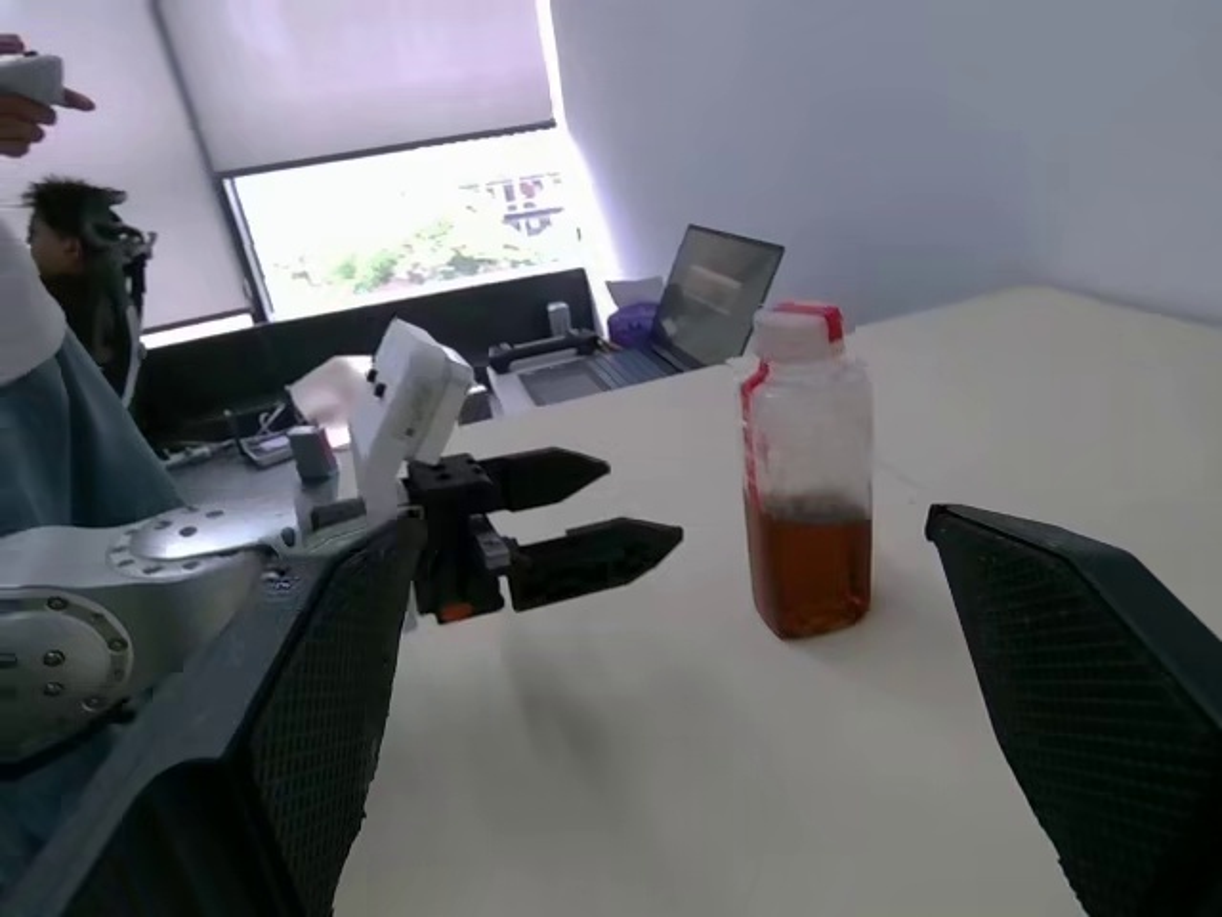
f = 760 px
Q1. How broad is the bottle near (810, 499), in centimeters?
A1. Something like 5.7 cm.

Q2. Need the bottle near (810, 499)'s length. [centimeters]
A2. Best guess, 15.9 cm.

